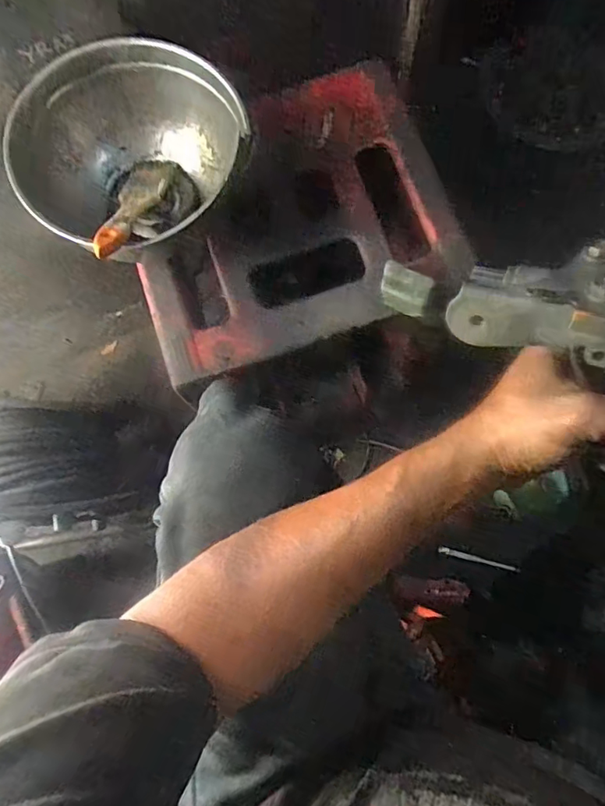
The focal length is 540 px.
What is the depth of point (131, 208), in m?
0.435
